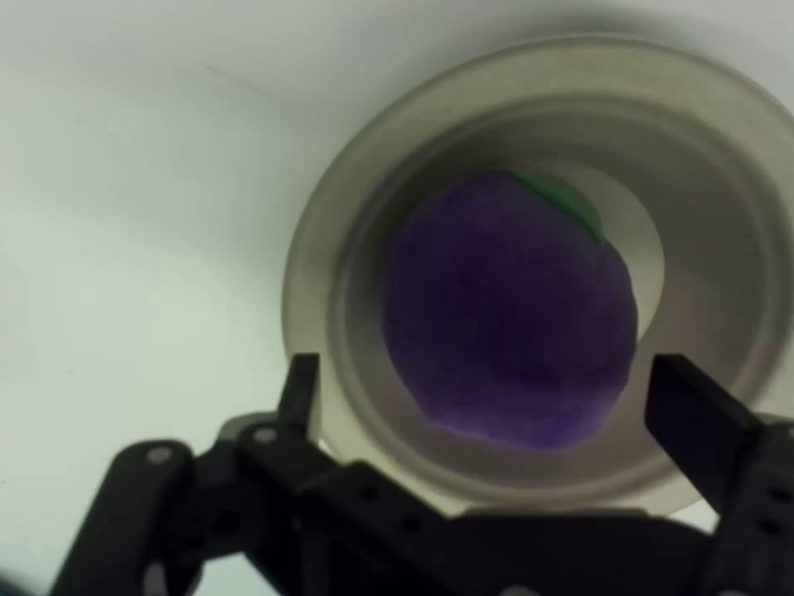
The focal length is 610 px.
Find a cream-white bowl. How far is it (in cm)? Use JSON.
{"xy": [714, 223], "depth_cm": 18.4}
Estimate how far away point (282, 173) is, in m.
0.203
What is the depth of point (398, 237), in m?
0.178
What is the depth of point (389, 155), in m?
0.167
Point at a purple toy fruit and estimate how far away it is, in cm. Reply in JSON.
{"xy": [511, 311], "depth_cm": 15.6}
